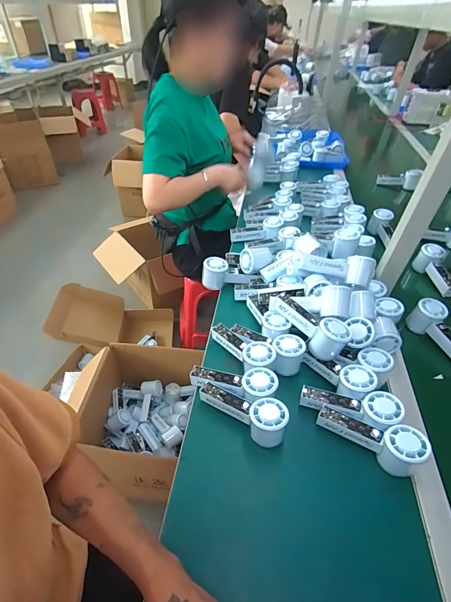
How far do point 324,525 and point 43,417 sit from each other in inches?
18.47

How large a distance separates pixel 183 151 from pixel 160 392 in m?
0.75

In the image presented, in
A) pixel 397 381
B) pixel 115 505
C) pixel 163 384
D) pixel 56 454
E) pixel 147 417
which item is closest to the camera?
pixel 56 454

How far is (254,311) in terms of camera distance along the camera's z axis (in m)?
0.68

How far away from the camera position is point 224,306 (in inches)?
29.91

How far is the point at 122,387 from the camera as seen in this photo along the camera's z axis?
1089 millimetres

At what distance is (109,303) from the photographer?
64.77 inches

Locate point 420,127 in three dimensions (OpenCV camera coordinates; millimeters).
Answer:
(1120, -963, 2071)

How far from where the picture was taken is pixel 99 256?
175.5cm

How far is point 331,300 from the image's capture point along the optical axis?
0.61 meters

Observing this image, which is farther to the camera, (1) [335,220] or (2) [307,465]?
(1) [335,220]

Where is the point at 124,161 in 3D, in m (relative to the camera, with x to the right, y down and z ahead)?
(-0.757, -0.996, 2.484)

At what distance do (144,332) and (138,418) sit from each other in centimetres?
77.3

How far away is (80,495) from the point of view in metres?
0.34

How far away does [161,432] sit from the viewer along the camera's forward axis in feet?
3.13

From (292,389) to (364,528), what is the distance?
0.24 m

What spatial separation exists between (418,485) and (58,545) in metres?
0.55

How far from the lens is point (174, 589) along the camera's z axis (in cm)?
28.0

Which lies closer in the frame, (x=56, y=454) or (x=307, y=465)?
(x=56, y=454)

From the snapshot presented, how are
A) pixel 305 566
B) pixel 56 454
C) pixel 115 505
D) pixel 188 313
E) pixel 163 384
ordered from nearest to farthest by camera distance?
pixel 56 454 → pixel 115 505 → pixel 305 566 → pixel 163 384 → pixel 188 313

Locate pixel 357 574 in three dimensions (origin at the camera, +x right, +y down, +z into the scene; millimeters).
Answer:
(201, 415, 421)

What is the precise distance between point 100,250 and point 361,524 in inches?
67.50

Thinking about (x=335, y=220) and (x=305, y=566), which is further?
(x=335, y=220)
